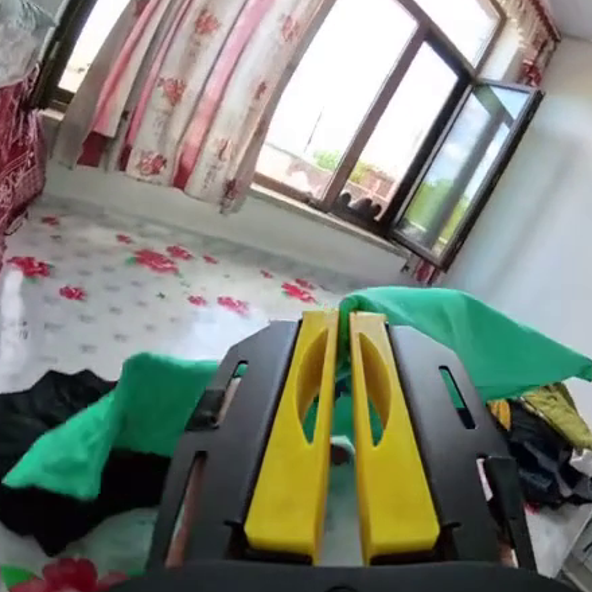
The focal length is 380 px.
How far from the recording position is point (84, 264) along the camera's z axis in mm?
1334

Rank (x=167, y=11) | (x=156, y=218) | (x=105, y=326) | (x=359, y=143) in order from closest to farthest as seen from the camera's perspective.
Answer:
(x=105, y=326) → (x=167, y=11) → (x=156, y=218) → (x=359, y=143)

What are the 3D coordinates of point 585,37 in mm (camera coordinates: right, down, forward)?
(2325, -2241, 2128)

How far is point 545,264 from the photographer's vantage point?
2.346 meters

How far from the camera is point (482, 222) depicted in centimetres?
280.0

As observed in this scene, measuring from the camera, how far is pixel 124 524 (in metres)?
0.556

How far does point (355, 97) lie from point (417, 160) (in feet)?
2.661

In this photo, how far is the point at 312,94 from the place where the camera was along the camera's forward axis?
89.85 inches

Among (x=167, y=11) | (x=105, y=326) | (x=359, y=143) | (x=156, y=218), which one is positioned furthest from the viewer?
(x=359, y=143)

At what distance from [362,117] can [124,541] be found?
2.711m

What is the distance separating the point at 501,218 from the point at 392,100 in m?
1.249

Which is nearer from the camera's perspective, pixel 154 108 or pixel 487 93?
pixel 154 108

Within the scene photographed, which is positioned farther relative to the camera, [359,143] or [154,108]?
[359,143]

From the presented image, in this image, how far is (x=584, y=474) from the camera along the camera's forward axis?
3.280 feet

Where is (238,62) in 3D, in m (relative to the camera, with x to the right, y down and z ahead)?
(-0.313, -1.156, 1.695)

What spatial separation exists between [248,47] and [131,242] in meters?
1.102

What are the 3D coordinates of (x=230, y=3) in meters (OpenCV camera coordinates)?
(-0.363, -1.419, 1.539)

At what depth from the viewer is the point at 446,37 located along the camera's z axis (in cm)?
232.2

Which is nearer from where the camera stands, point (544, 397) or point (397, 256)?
point (544, 397)

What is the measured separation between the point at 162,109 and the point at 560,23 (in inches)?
125.25

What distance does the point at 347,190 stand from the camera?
2.802 meters

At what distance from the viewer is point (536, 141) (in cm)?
249.7

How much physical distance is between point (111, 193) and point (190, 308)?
88.8cm
